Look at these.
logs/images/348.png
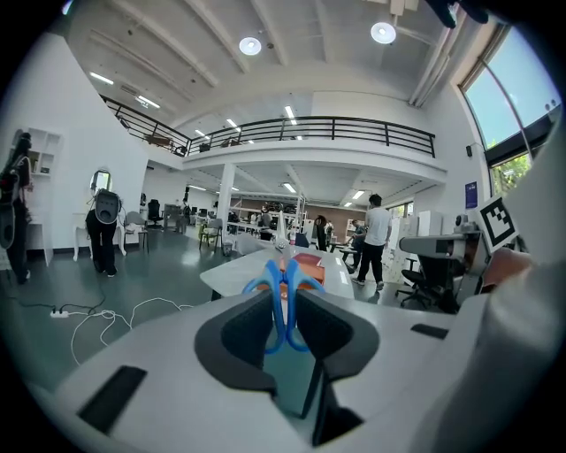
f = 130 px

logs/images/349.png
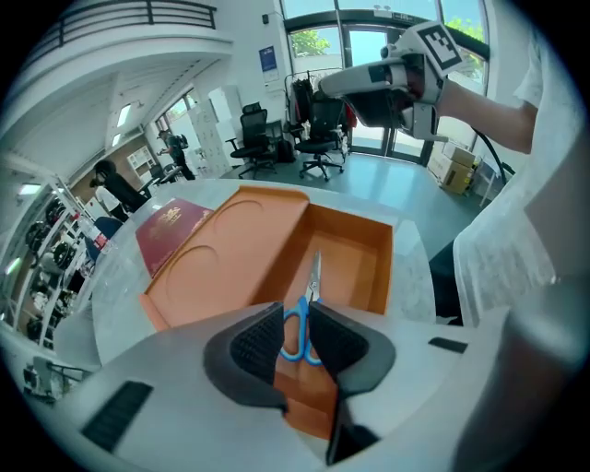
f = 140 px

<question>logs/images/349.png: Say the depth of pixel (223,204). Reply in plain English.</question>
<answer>The camera is separated from pixel (223,204) by 0.22 meters.</answer>
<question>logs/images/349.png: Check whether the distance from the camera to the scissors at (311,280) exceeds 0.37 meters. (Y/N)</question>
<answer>N.</answer>
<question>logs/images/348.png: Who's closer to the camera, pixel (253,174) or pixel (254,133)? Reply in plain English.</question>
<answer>The nearer to the camera, of pixel (253,174) and pixel (254,133), is pixel (254,133).</answer>
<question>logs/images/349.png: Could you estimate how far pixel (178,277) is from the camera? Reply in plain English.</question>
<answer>Pixel (178,277) lies at roughly 0.14 meters from the camera.</answer>
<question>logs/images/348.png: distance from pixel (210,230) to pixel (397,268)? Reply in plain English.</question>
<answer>Taking depth into account, pixel (210,230) and pixel (397,268) are 4.99 meters apart.</answer>
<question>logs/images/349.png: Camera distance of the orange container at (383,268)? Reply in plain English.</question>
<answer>The orange container at (383,268) is at a depth of 0.15 meters.</answer>
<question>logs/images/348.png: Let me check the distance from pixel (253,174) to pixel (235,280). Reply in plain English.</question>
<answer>The vector from pixel (253,174) to pixel (235,280) has a length of 5.10 meters.</answer>
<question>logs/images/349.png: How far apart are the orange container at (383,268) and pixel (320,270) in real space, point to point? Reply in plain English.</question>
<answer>Measured point to point, the orange container at (383,268) and pixel (320,270) are 0.08 meters apart.</answer>
